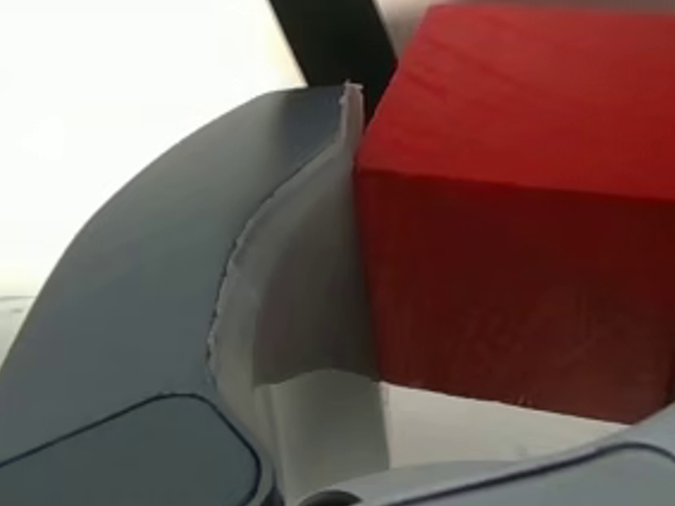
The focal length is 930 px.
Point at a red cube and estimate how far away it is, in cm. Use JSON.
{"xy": [530, 151], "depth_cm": 10.6}
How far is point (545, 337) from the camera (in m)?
0.113
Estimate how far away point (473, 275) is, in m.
0.111
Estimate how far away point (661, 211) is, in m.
0.099
